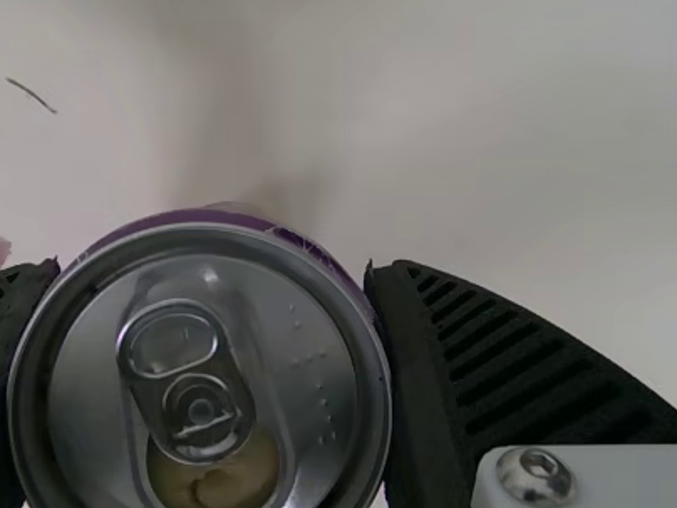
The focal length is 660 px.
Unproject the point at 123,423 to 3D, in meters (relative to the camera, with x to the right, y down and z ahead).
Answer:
(-0.031, 0.024, 0.092)

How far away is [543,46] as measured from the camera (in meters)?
0.264

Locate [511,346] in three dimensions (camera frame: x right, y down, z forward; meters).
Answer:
(0.023, 0.013, 0.093)

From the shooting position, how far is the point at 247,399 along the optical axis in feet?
0.305

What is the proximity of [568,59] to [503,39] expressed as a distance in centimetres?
2.7

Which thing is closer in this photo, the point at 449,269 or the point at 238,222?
the point at 238,222

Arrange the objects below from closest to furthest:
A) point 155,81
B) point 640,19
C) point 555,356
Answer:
point 555,356
point 155,81
point 640,19

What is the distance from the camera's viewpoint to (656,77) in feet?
0.887

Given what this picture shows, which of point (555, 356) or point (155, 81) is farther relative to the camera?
point (155, 81)

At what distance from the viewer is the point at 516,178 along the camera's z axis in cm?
26.7

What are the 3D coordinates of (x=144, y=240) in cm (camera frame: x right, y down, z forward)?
(-2.8, -0.2, 9.3)

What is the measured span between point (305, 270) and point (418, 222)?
17.2cm

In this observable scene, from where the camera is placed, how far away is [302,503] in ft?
0.312

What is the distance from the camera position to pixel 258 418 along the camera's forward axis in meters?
0.094

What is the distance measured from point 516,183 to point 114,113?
160mm

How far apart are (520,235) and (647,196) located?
5.3 cm

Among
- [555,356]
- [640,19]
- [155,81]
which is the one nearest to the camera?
[555,356]

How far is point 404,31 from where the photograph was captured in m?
0.257

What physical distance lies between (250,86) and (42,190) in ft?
0.297

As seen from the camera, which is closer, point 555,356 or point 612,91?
point 555,356

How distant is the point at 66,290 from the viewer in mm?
91

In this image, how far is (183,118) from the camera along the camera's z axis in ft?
0.818

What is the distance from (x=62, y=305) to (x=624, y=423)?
0.074 m
